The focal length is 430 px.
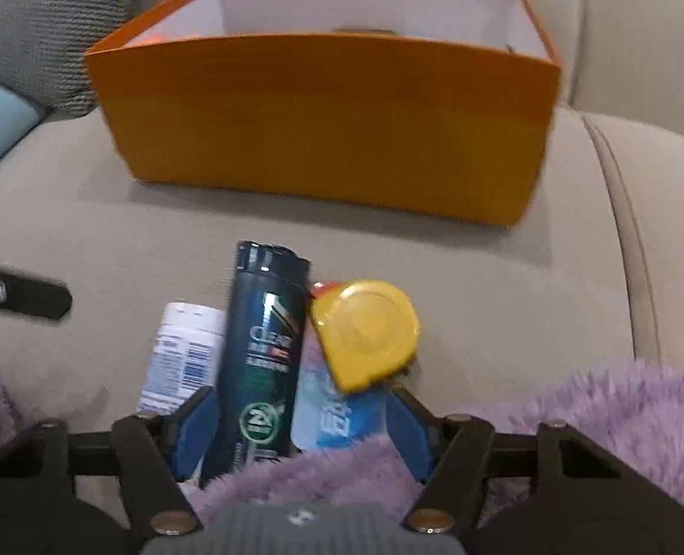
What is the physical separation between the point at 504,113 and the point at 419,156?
0.057m

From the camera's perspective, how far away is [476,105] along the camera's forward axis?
0.683 feet

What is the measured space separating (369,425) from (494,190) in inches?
5.98

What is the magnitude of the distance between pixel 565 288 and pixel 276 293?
0.563 feet

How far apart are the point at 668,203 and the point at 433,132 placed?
223 millimetres

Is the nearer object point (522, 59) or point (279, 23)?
point (522, 59)

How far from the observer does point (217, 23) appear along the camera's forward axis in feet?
1.270

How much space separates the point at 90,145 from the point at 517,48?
39.8cm

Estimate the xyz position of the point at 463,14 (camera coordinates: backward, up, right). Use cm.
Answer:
(-34.0, 23.9, 11.5)

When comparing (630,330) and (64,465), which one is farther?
(630,330)

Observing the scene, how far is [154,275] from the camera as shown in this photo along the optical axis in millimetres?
269

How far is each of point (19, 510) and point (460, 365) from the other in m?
0.209

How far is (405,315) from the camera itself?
8.29 inches

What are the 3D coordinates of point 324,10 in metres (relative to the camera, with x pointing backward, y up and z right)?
(-0.370, 0.257, -0.012)

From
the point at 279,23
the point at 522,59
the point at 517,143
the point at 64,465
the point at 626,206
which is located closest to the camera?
the point at 64,465

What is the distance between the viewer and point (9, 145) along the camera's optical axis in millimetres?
400

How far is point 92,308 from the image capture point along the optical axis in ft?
0.845

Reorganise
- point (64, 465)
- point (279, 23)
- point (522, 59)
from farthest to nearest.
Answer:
point (279, 23) → point (522, 59) → point (64, 465)

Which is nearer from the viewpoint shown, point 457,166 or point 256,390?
point 256,390

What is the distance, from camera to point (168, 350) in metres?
0.216

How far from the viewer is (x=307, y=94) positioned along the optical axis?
0.227 m

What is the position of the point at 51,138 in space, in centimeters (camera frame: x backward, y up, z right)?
(-39.7, 16.0, -31.9)

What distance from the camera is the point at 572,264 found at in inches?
10.01
